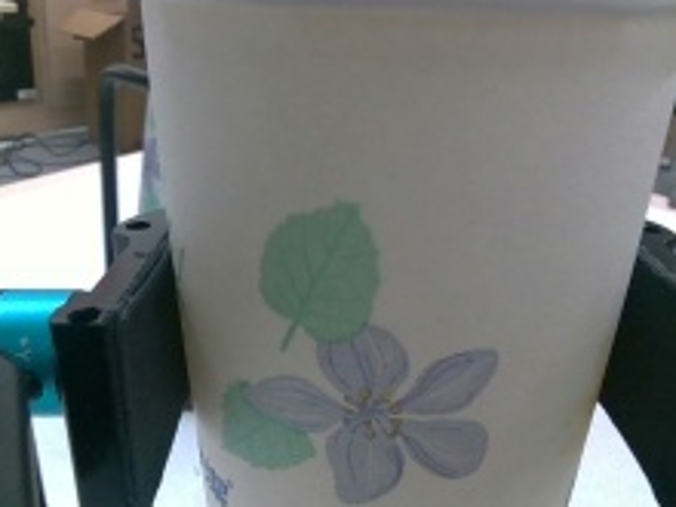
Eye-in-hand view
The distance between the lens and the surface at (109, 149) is 26 cm.
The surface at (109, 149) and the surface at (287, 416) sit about 22 cm from each other.
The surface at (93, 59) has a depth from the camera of 248 cm.
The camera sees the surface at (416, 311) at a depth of 6 cm.
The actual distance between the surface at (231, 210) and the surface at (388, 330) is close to 2 cm.
